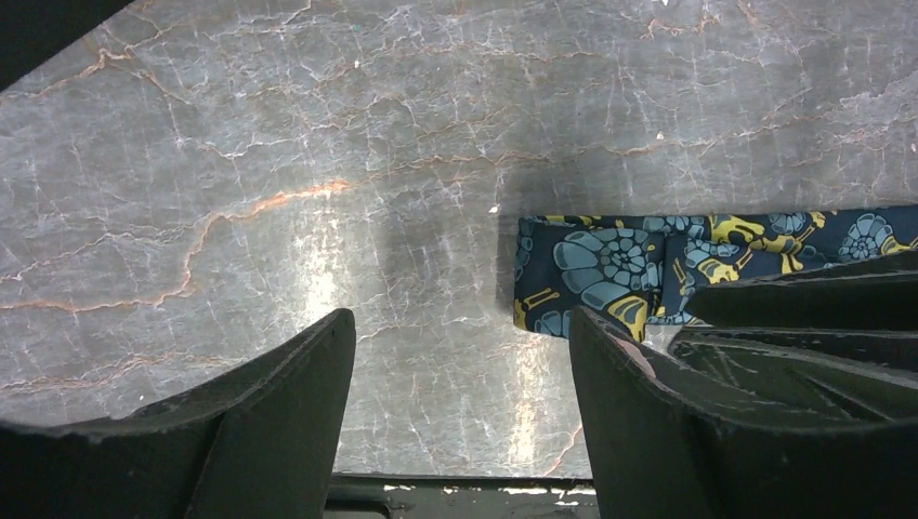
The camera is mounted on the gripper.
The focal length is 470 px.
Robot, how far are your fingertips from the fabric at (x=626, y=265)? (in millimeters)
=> My estimate: 101 mm.
